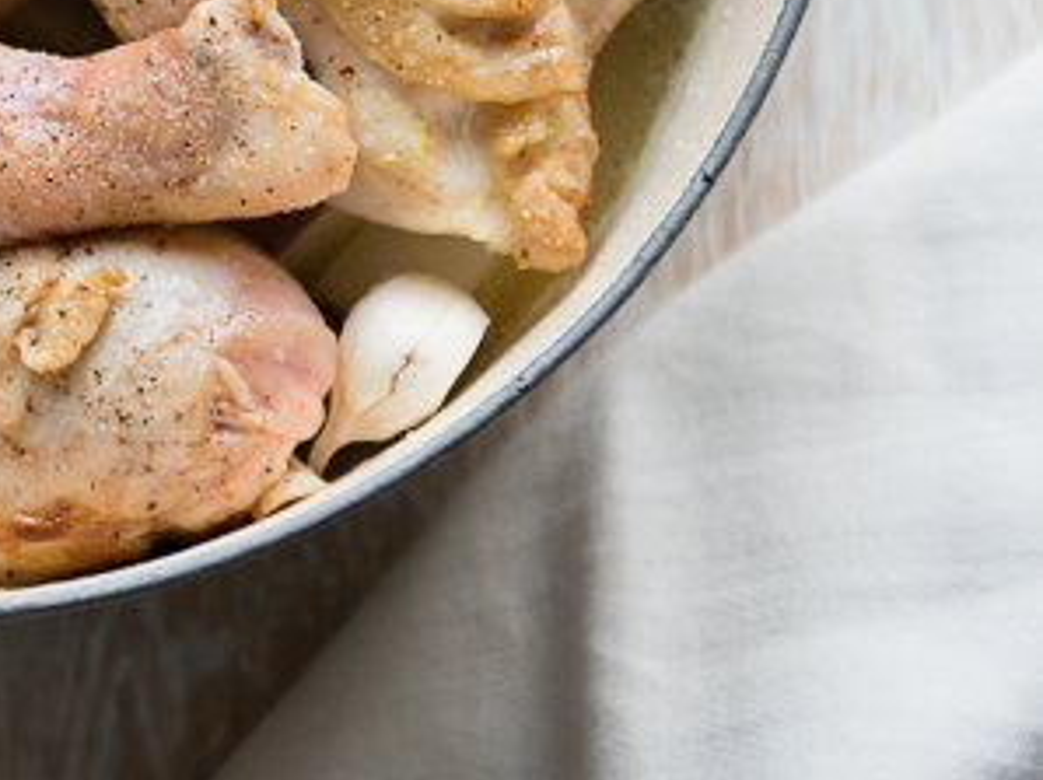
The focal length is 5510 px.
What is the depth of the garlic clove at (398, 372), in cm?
82.2
